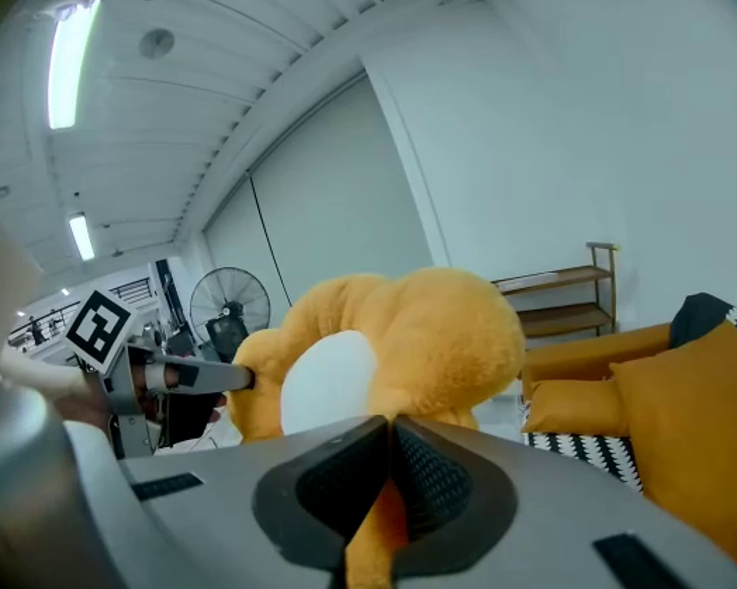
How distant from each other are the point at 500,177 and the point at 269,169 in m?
2.317

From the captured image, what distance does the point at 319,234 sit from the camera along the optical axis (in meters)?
2.004

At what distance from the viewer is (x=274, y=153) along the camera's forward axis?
2.048 meters

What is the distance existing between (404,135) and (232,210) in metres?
2.670

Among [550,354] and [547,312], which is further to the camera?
[547,312]

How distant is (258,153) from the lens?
2110 mm

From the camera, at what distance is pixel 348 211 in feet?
5.818

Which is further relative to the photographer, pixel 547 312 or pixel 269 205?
pixel 269 205

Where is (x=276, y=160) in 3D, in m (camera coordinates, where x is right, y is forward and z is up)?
(-1.027, 2.062, 1.465)

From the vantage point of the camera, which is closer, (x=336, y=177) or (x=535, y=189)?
(x=535, y=189)

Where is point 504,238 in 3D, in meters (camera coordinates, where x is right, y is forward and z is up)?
(0.793, 1.086, 0.346)

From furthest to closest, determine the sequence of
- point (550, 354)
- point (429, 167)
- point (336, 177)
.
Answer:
1. point (336, 177)
2. point (429, 167)
3. point (550, 354)

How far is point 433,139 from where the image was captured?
1.139 meters

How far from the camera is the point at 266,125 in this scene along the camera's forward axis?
175.8cm

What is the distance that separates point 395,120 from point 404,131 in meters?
0.112

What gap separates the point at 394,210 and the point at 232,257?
2749 millimetres

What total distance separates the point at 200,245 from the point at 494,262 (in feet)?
14.663

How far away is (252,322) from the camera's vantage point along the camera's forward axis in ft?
6.476

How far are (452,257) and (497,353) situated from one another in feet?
4.273

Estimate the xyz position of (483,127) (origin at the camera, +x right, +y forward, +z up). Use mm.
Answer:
(645, 965, 1006)

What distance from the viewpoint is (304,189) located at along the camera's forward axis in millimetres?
1960

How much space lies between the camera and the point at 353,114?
1.498m

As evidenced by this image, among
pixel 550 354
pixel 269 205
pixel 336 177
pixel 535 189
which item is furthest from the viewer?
pixel 269 205
